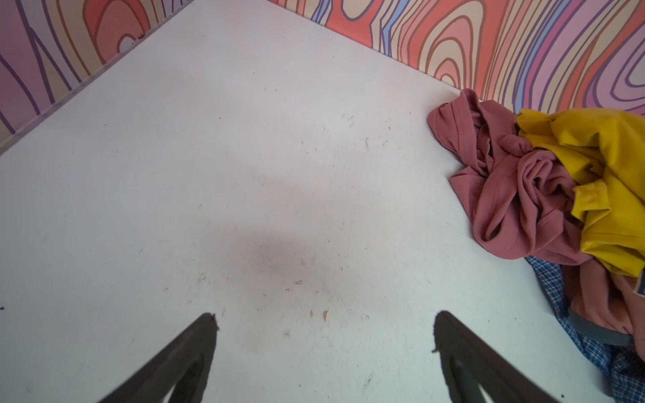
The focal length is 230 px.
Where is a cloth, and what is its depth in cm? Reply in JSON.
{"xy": [514, 186], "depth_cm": 26.0}
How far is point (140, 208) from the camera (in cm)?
20.0
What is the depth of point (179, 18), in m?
0.315
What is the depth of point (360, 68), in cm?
36.8
